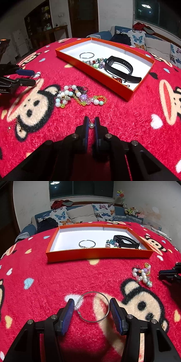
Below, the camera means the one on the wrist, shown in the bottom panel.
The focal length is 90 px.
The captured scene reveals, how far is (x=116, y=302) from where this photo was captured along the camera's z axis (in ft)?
0.344

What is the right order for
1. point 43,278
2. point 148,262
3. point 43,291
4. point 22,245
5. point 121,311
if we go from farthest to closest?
1. point 22,245
2. point 148,262
3. point 43,278
4. point 43,291
5. point 121,311

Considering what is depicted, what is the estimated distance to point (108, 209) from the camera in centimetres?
159.0

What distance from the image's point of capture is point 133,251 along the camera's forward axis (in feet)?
0.658

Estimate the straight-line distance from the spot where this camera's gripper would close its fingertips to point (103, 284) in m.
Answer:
0.044

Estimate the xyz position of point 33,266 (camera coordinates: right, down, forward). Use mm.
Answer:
(-154, -17, 194)

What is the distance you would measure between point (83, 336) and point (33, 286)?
0.139 m

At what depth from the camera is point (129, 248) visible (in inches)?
7.62

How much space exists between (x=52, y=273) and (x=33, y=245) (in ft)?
0.684

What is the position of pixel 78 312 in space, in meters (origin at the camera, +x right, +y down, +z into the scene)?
(-0.020, 0.064, 0.121)

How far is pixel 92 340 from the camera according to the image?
0.092m

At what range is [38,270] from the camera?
0.597 feet

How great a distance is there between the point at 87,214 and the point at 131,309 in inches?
74.10

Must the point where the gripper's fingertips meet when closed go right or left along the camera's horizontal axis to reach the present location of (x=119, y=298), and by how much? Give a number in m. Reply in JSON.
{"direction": "right", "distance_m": 0.048}

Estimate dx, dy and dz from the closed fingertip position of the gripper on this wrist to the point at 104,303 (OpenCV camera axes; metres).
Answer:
(0.020, 0.009, 0.004)

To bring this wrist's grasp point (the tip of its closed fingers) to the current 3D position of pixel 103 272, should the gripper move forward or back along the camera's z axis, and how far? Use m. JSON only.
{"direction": "forward", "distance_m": 0.051}

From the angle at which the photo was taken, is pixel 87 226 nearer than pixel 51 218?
Yes

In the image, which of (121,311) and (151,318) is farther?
(151,318)

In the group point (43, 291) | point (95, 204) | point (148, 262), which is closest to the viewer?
point (43, 291)

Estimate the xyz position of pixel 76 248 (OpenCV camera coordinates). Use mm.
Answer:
(-40, -66, 235)

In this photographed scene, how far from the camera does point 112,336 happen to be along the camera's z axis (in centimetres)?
9.4

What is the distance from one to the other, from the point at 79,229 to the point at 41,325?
1.125 ft

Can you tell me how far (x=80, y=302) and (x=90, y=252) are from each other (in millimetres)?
112

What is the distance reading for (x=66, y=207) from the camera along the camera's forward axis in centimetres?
136.1

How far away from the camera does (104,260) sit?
205 millimetres

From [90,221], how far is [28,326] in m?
1.851

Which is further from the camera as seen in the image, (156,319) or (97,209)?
(97,209)
